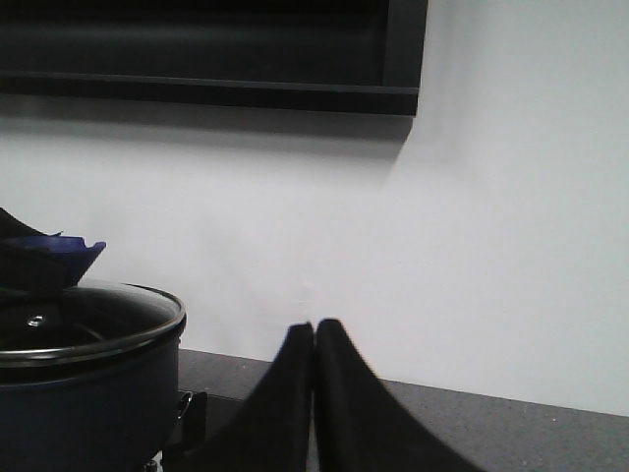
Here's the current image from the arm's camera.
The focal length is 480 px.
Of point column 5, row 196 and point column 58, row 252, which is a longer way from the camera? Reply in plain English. Point column 5, row 196.
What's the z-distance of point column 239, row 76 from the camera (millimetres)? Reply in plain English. The camera is 523 millimetres from point column 239, row 76.
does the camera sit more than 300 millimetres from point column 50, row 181 yes
